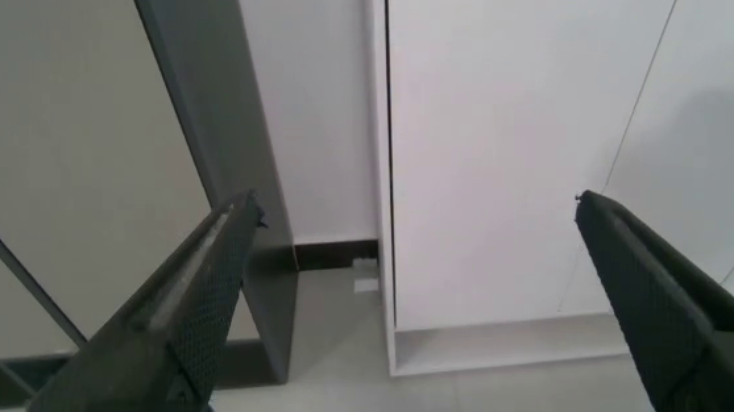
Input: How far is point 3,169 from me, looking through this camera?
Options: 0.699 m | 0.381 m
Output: 0.381 m
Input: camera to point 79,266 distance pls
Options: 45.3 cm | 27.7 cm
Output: 45.3 cm
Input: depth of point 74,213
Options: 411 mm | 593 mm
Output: 411 mm
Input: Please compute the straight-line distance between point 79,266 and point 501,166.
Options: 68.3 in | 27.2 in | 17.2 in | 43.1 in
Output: 17.2 in
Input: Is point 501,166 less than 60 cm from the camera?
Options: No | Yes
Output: Yes
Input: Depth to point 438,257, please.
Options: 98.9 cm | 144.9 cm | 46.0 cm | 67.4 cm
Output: 46.0 cm
